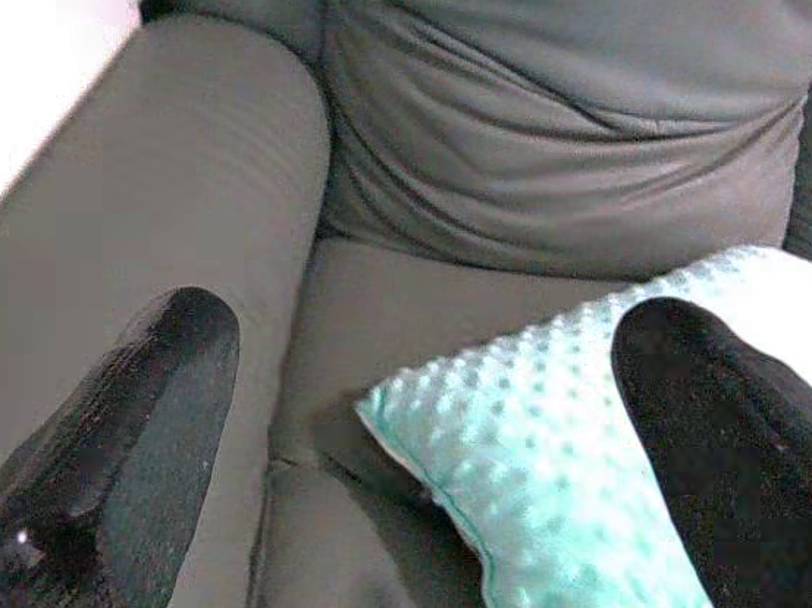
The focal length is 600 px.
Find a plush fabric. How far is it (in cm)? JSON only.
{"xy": [566, 103], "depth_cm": 52.9}
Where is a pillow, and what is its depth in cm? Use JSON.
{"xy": [513, 429], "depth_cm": 33.3}
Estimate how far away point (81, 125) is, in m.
0.393
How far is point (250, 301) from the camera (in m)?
0.386
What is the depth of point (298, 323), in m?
0.501
